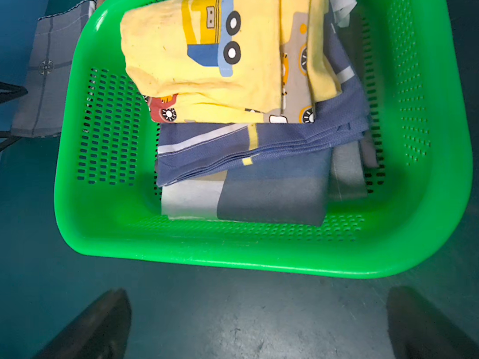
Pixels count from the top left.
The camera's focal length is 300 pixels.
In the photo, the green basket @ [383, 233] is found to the right of the gripper.
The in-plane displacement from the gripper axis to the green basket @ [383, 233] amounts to 0.083 meters to the right and 0.042 meters down.
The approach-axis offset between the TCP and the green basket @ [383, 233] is 0.083 meters.
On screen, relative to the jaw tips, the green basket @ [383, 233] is higher.
